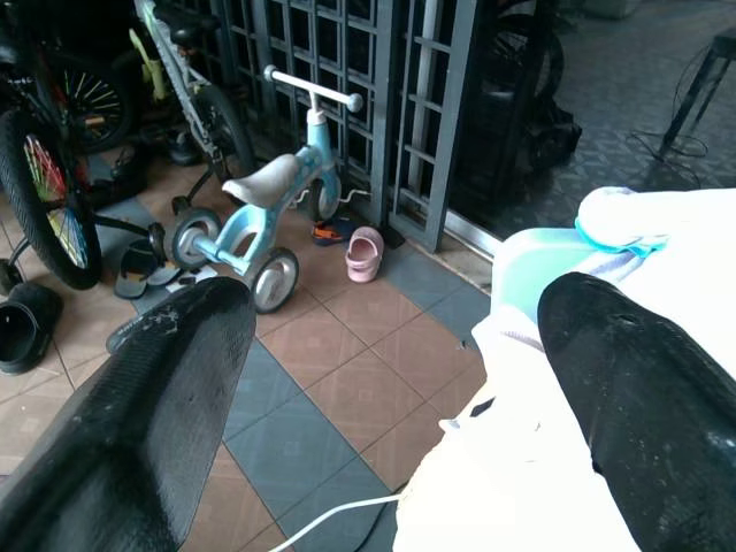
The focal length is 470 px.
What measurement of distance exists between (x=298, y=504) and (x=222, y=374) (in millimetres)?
890

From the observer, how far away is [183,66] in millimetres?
1362

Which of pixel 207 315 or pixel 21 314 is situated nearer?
pixel 207 315

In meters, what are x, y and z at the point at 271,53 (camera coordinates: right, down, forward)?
(-0.313, -0.676, 1.448)

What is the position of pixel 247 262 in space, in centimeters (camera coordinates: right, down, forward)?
(-30.9, -2.2, 115.4)

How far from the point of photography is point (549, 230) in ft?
1.324

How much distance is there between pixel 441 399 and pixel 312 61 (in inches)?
38.17

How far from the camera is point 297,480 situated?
35.16 inches

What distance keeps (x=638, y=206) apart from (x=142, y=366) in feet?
1.176

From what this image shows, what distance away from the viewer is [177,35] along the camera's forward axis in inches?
48.37

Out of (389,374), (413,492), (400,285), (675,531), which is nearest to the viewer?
(675,531)

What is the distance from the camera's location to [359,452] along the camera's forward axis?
933 millimetres

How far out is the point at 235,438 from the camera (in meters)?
0.949

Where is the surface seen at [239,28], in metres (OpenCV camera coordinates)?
(-0.429, -0.783, 1.503)

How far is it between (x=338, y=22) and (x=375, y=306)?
0.720m

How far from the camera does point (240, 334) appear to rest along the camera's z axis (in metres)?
0.094

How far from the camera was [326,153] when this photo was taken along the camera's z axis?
4.149 feet

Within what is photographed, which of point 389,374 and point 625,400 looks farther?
point 389,374

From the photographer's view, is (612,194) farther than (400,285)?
No

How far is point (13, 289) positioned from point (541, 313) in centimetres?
138.5

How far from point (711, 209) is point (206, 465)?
33.6 centimetres

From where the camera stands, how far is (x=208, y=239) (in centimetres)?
122.8

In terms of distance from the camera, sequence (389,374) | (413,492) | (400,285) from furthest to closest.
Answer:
(400,285)
(389,374)
(413,492)
